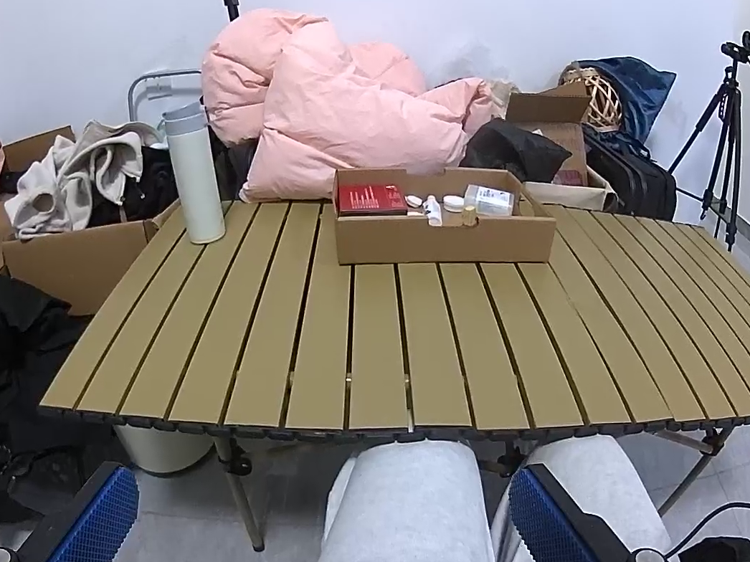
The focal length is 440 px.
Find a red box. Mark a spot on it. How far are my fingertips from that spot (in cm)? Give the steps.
Where the fingertips would meet: at (319, 455), depth ~ 13.1 cm
Red box: at (370, 198), depth ~ 66.7 cm
Ahead = object depth - fingertip depth = 66.7 - 13.1 = 53.6 cm
Right of the fingertips ~ 7.8 cm
Down from the fingertips ~ -25.6 cm
Distance = sqrt(ahead**2 + right**2 + down**2) = sqrt(53.6**2 + 7.8**2 + (-25.6)**2) = 59.9 cm
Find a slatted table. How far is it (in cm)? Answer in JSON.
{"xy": [440, 342], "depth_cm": 45.9}
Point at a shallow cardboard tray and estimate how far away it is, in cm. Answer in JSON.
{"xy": [444, 241], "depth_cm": 55.2}
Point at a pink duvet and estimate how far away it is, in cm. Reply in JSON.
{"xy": [325, 98], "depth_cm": 66.5}
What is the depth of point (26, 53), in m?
0.960
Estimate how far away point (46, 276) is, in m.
0.806
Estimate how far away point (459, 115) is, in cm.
72.2
